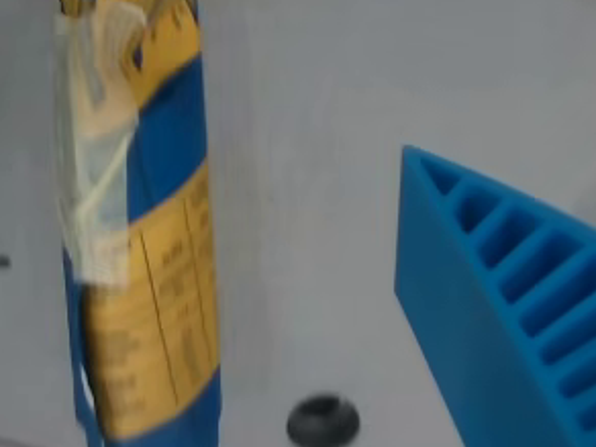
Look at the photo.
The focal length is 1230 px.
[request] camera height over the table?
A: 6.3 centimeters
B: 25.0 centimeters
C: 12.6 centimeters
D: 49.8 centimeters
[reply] B
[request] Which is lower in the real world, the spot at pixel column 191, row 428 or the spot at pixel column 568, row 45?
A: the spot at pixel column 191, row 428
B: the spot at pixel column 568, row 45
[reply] B
